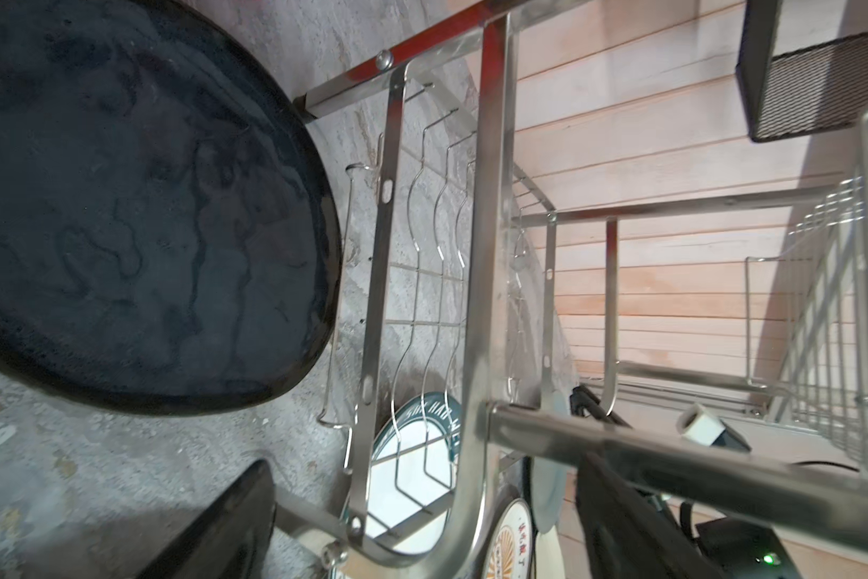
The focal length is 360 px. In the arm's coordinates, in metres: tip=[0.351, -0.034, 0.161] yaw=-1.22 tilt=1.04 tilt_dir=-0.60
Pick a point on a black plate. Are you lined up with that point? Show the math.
Black plate: pixel (107, 191)
Where the gripper would land, going straight down: (193, 396)
Error right in the image ≈ -0.035 m
Error up in the image ≈ 0.086 m
Image right, in the arm's axes = (cos(yaw), sin(yaw)) = (cos(-1.22), sin(-1.22)) = (0.344, -0.939)
Image up, in the arm's axes = (-sin(yaw), cos(yaw)) = (0.939, 0.344)
Move = error right × image right + error up × image up = -0.035 × (0.344, -0.939) + 0.086 × (0.939, 0.344) = (0.069, 0.062) m
New position = tip + move = (0.351, -0.034) + (0.069, 0.062) = (0.420, 0.028) m
Distance to move = √(0.069² + 0.062²) = 0.093 m
Lined up (within 0.02 m)? 0.093 ≥ 0.02, so no
